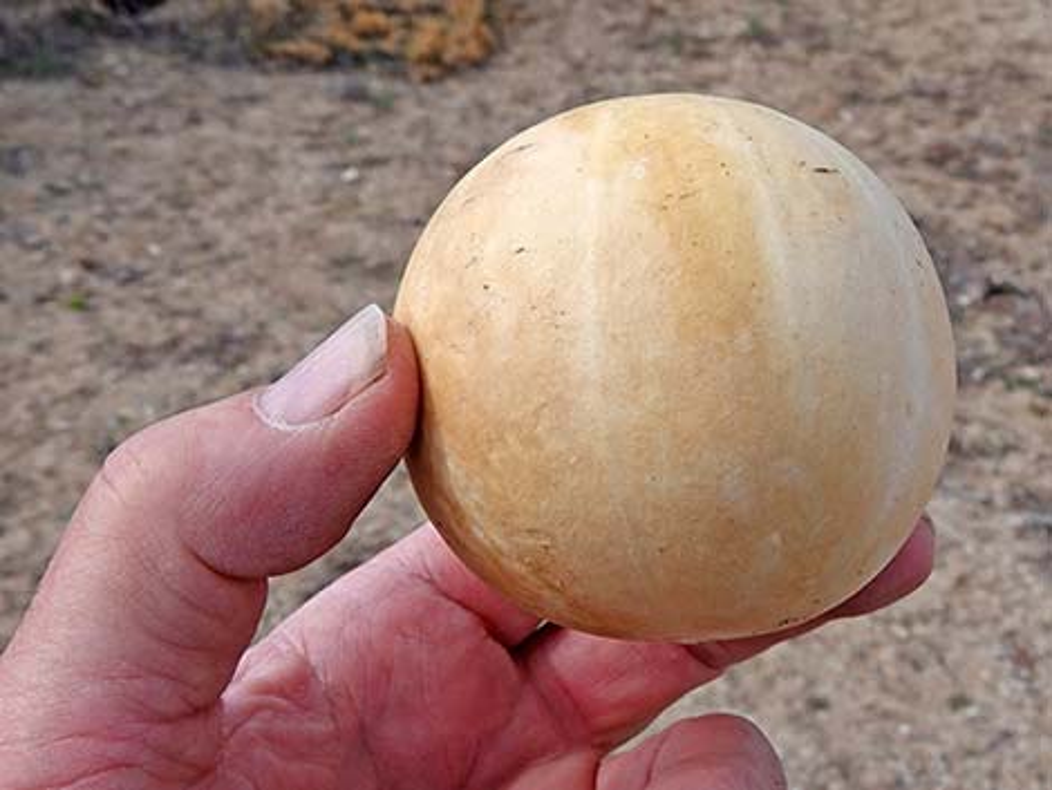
camera-to-pale yellow gourd near x=677, y=368 distance ... 32.0 centimeters.
the pale yellow gourd near x=677, y=368 width (real) ... 7.4 centimeters.
